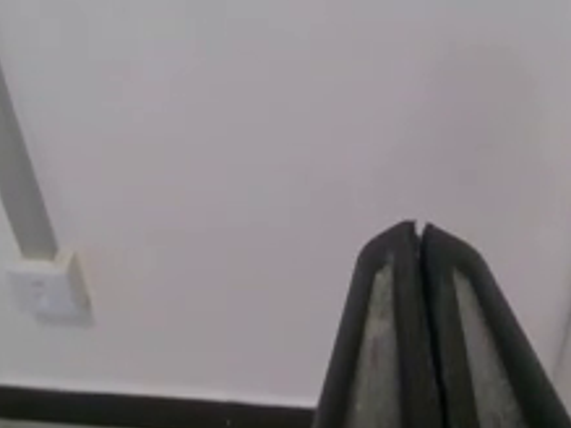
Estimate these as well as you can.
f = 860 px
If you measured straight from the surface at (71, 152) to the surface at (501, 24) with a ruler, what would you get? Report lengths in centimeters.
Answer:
38.1 centimeters
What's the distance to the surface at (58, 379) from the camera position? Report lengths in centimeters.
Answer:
98.0 centimeters
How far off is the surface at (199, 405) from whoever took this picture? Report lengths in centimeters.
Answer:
96.3 centimeters
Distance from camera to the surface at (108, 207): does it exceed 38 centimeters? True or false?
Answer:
True
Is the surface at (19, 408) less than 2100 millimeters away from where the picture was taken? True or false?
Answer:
True
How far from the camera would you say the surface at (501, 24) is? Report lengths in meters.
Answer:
0.629 meters
